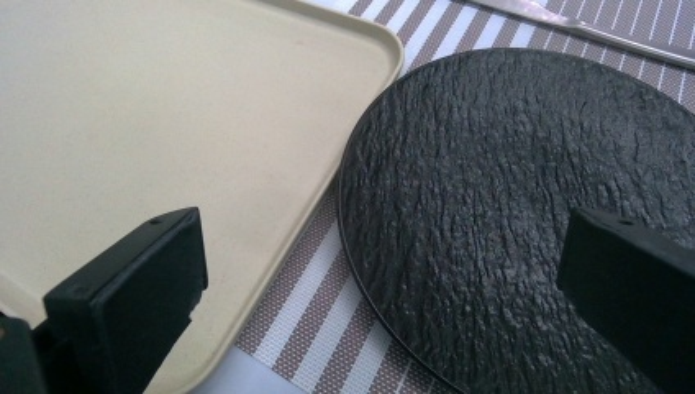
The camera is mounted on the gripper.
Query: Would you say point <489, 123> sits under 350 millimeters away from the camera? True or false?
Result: true
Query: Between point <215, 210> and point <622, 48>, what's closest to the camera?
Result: point <215, 210>
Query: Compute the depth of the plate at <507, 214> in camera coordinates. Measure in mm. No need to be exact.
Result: 189 millimeters
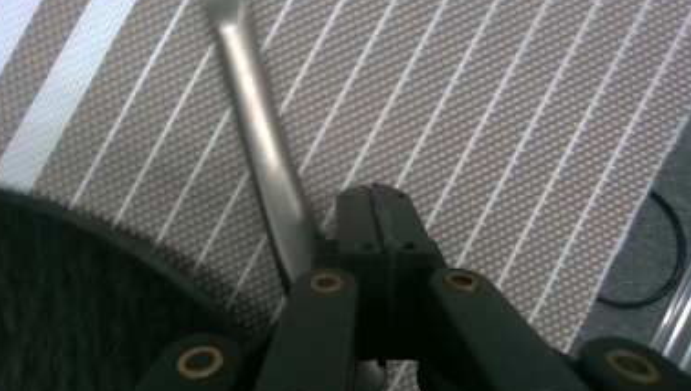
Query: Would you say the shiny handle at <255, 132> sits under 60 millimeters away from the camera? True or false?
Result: false
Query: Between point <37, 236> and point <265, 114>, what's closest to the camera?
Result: point <37, 236>
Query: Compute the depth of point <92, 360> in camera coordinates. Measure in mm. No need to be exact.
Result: 92 millimeters
